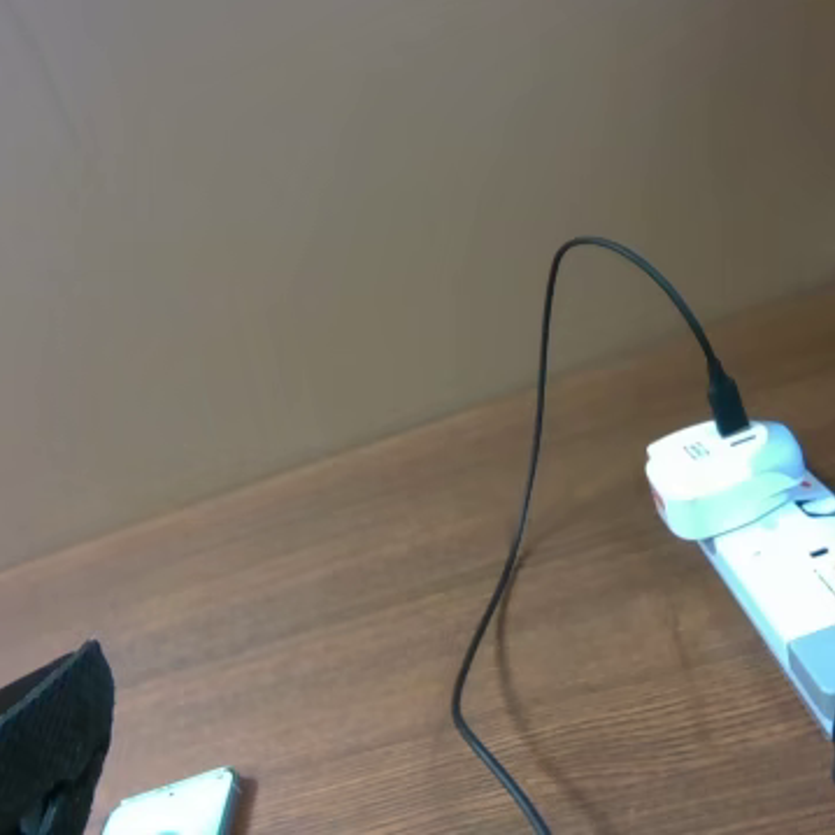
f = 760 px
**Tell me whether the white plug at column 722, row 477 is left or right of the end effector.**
The answer is right.

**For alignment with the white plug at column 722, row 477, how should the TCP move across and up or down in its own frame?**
The gripper should go 110mm to the right and 95mm down.

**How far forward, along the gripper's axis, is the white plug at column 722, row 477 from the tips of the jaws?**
Roughly 225mm ahead of the tips.

